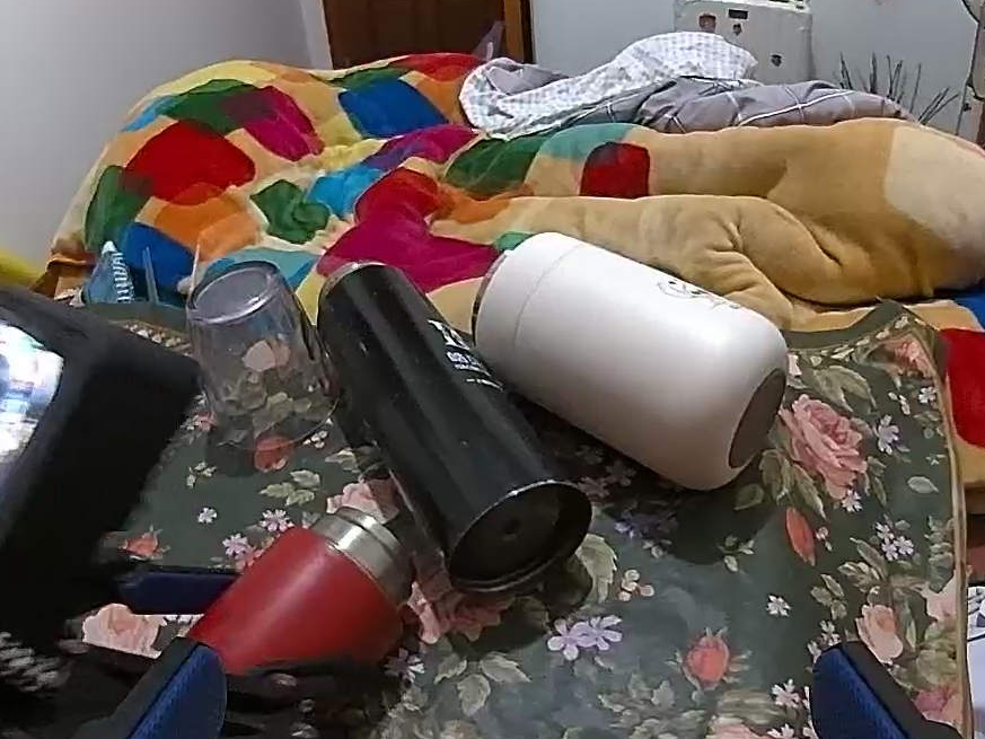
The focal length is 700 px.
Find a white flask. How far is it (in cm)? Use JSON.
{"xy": [630, 358], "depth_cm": 28.6}
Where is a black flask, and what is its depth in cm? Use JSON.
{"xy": [449, 448], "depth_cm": 27.4}
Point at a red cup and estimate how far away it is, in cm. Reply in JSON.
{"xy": [308, 600], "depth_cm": 24.0}
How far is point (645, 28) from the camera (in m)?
1.820
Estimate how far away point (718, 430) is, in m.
0.273
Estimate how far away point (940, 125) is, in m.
1.680
